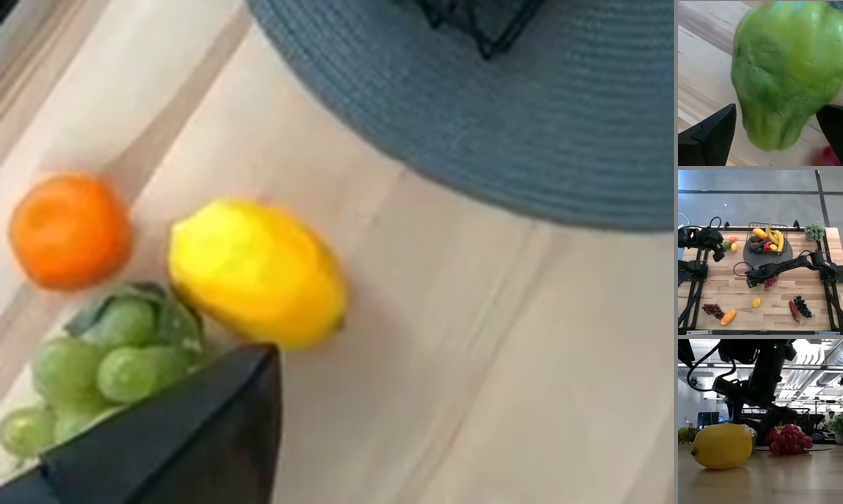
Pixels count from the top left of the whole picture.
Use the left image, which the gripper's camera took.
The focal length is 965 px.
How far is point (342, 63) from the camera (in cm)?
39.5
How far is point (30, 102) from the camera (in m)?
0.396
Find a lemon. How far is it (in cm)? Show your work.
Pixel: (256, 268)
Edges: (174, 228), (347, 315)
Apparent size = sqrt((347 - 174)^2 + (315 - 228)^2) = 194 px
Real size ≈ 6.9 cm
Depth = focal length * real size / apparent size = 965 * 6.9 / 194 = 34.3 cm
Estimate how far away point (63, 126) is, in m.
0.393
